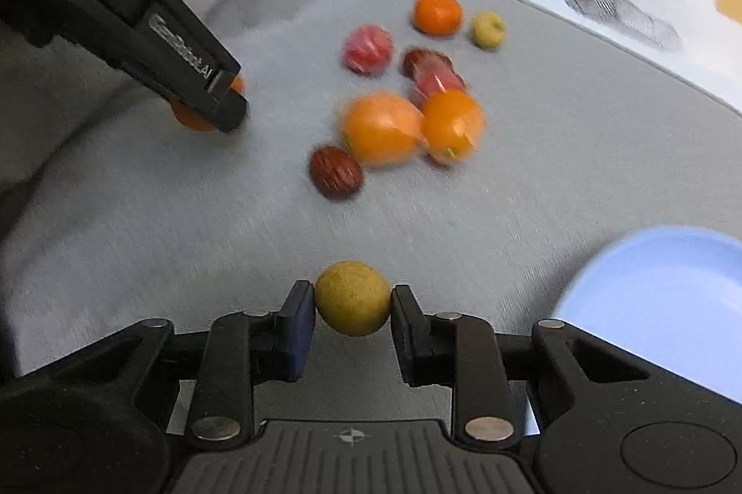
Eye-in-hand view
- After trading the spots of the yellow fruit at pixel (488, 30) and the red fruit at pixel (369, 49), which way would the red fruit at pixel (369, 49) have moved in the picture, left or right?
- Right
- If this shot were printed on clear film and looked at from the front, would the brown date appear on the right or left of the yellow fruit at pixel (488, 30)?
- Left
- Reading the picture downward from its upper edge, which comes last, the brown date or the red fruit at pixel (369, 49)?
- The brown date
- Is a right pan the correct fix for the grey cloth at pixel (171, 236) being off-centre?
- No
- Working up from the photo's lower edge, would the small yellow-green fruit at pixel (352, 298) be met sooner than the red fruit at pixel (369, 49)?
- Yes
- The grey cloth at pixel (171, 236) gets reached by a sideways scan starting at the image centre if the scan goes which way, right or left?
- Left
